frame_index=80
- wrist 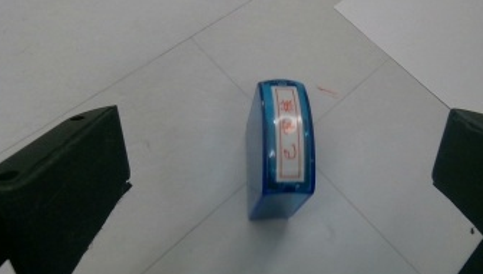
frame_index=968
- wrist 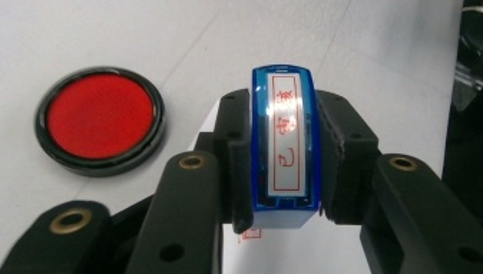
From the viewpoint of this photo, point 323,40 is 25.3 centimeters away.
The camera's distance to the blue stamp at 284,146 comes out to 8.5 centimeters.
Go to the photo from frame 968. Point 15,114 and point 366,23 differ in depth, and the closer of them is point 15,114.
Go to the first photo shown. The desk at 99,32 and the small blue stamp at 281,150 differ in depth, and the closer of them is the small blue stamp.
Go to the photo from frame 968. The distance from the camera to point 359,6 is 28.0 centimeters.
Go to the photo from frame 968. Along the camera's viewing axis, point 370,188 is 7.8 centimeters out.
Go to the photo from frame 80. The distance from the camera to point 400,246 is 15.4 centimeters.
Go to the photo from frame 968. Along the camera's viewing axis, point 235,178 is 8.3 centimeters out.
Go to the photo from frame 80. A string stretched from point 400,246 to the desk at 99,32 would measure 20.9 centimeters.
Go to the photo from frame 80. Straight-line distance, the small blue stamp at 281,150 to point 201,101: 8.2 centimeters.
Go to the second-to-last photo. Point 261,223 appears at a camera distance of 15.4 centimeters.
